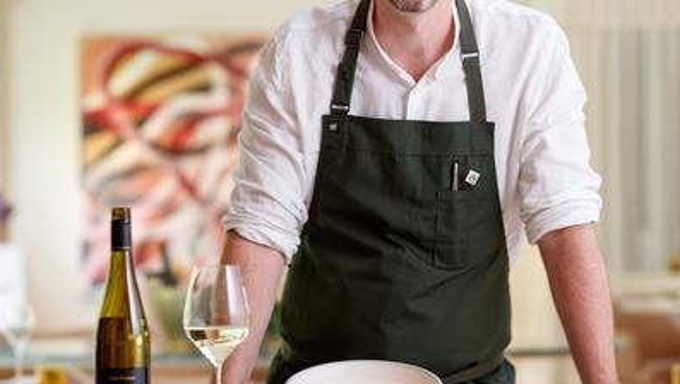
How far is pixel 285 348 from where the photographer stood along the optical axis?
9.24ft

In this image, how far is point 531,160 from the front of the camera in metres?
2.63

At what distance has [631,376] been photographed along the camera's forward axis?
796 centimetres

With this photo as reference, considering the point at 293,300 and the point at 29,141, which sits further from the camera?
the point at 29,141

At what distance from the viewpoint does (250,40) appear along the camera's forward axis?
1121 cm

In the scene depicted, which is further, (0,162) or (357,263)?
(0,162)

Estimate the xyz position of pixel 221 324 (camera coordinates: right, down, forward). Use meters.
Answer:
(-0.15, 0.17, 2.16)

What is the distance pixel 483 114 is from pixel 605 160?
8248 millimetres

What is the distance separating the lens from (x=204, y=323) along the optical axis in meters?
2.15

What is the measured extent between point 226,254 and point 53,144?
29.3 feet

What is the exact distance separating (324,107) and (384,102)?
95mm

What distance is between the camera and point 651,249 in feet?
35.3

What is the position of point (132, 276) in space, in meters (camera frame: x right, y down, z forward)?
(-0.28, 0.11, 2.26)

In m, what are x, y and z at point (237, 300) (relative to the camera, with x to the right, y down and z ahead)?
(-0.13, 0.14, 2.17)

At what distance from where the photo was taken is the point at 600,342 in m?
2.56

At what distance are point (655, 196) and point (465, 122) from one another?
838cm

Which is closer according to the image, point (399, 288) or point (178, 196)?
point (399, 288)

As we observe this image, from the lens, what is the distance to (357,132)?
2.65 m

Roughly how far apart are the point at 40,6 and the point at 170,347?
5.50 m

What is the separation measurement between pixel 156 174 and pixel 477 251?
8.69 m

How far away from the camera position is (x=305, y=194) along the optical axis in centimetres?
268
